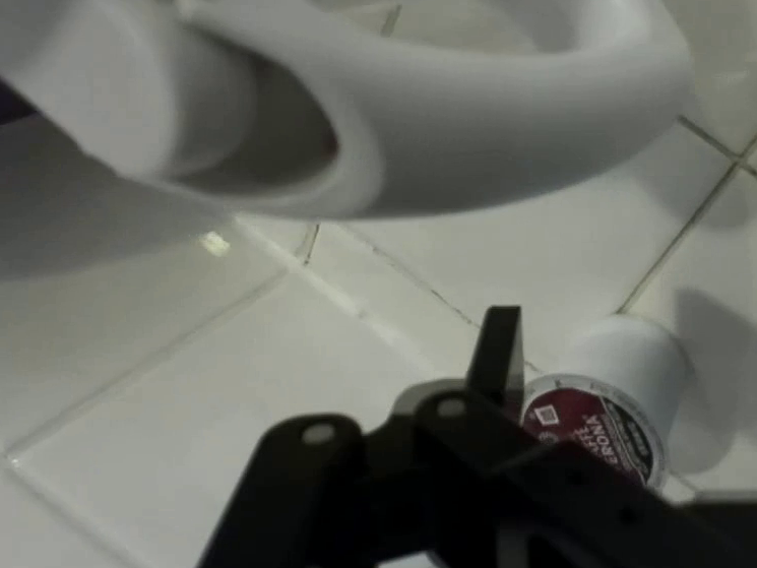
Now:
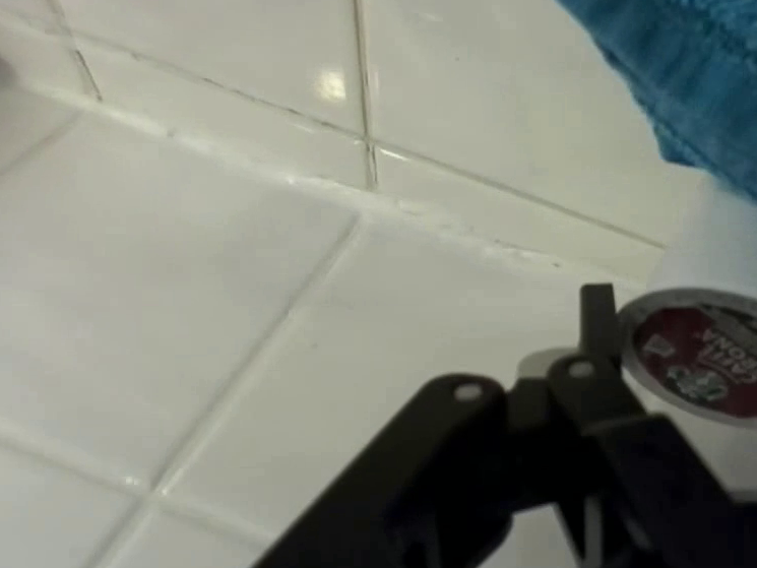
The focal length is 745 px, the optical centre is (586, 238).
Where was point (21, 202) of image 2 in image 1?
[233, 354]
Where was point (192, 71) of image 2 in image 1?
[425, 282]
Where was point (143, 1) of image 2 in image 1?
[423, 222]
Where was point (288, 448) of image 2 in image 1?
out of view
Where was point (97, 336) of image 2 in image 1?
hidden
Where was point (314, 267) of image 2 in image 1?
hidden
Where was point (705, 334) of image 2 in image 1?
moved
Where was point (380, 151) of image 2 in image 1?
hidden
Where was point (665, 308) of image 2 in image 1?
moved
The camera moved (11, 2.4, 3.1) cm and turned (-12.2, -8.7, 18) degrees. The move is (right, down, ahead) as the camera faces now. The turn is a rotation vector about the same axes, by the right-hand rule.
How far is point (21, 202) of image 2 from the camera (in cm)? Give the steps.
Same point in image 1: (233, 354)
Lens distortion: small
Without the rotation = (233, 354) rotated by (12.2, 8.7, -18) degrees = (392, 273)
Shift in x = 392 - 21 = 371 px
Pixels from centre = 392 - 586 = -194 px
Depth = (focal length * move right - pixels from centre * move ahead) / shift = (745 * 11 - (-194) * 3.1) / 371 = (8195 - (-601.4)) / 371 = 8796.4 / 371 = 23.7 cm
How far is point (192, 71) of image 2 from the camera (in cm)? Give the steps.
Same point in image 1: (425, 282)
Lens distortion: small
Without the rotation = (425, 282) rotated by (12.2, 8.7, -18) degrees = (535, 155)
Shift in x = 535 - 192 = 343 px
Pixels from centre = 535 - 586 = -51 px
Depth = (focal length * move right - pixels from centre * move ahead) / shift = (745 * 11 - (-51) * 3.1) / 343 = (8195 - (-158.1)) / 343 = 8353.1 / 343 = 24.4 cm
